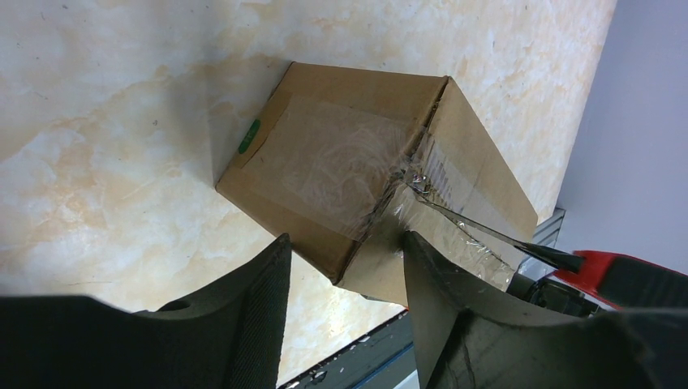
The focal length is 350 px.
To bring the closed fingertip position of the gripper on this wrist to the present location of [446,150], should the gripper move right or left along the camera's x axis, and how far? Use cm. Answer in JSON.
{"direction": "right", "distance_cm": 4.0}

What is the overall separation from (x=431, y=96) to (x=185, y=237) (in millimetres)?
164

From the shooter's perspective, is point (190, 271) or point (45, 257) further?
point (190, 271)

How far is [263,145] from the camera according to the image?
194mm

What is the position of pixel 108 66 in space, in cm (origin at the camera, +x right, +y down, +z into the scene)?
(-11.1, -5.9, 16.0)

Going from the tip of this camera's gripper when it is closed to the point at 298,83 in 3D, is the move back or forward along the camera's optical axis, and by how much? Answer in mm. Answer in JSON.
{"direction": "forward", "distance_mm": 51}

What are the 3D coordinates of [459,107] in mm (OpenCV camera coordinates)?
(46, -36, 146)

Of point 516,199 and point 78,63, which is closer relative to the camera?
point 78,63

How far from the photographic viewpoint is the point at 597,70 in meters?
0.64

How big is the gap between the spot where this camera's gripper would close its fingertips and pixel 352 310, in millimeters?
226

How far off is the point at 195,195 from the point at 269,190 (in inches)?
2.44

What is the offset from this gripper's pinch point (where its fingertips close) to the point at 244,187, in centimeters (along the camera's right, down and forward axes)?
(-5.6, -2.3, 3.9)

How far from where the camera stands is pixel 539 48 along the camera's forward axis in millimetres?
440

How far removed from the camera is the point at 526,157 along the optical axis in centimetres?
52.3

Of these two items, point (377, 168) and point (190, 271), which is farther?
point (190, 271)

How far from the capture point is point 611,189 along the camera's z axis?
0.68 m

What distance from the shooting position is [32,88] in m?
0.14

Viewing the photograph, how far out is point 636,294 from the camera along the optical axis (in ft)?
0.32

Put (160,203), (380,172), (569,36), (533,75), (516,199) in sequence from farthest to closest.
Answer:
(569,36) > (533,75) > (516,199) > (160,203) > (380,172)

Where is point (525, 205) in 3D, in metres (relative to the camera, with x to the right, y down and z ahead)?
(0.116, 0.007, 0.230)

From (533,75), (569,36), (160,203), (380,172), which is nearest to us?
(380,172)

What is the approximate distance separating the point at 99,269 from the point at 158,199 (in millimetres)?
47

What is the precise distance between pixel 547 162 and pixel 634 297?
1.842 ft

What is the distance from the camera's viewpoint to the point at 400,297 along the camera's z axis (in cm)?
15.9

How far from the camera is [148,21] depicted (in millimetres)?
164

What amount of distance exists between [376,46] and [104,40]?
0.17m

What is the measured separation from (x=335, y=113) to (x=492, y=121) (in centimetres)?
31.1
